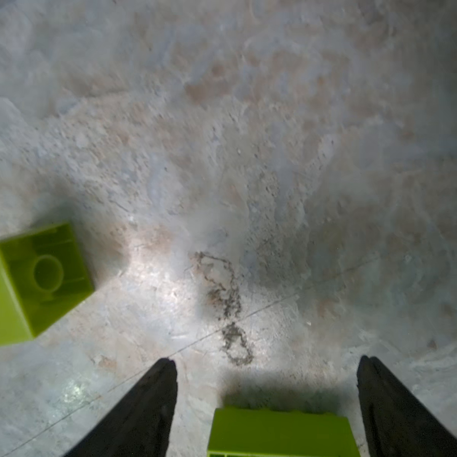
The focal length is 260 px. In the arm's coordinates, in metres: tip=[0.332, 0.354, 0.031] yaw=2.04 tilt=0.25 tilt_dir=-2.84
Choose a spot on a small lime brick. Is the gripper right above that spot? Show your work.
Small lime brick: at (16, 281)
Going straight down, the gripper lands at: (262, 328)
Gap right in the picture ~ -0.085 m
Gap up in the picture ~ 0.034 m
Picture right, in the arm's axes = (cos(yaw), sin(yaw)) = (cos(2.04), sin(2.04)) = (-0.452, 0.892)
Picture up, in the arm's axes = (-sin(yaw), cos(yaw)) = (-0.892, -0.452)
Move = gap right * picture right + gap up * picture up = -0.085 * (-0.452, 0.892) + 0.034 * (-0.892, -0.452) = (0.008, -0.091) m
New position = tip + move = (0.332, 0.354) + (0.008, -0.091) = (0.340, 0.263) m
Distance to move = sqrt(0.008**2 + (-0.091)**2) = 0.091 m
Lined up (within 0.02 m)? 0.091 >= 0.02, so no
